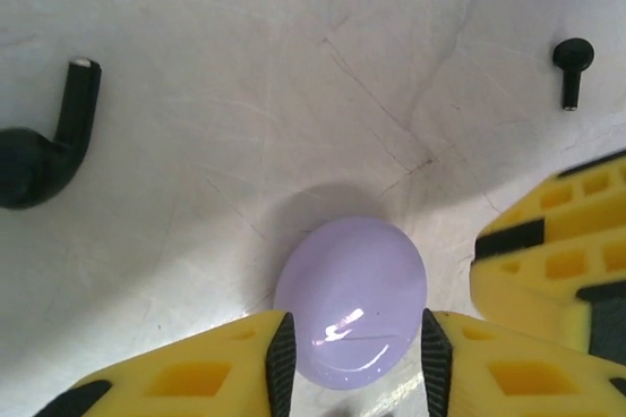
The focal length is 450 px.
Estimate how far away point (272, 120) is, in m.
0.12
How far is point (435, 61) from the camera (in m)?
0.16
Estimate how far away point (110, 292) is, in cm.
10.2
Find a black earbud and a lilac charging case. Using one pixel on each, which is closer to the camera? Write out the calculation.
Black earbud: pixel (39, 167), depth ≈ 8.4 cm
Lilac charging case: pixel (353, 288), depth ≈ 12.0 cm
Comparison: 8.4 < 12.0
Closer: black earbud
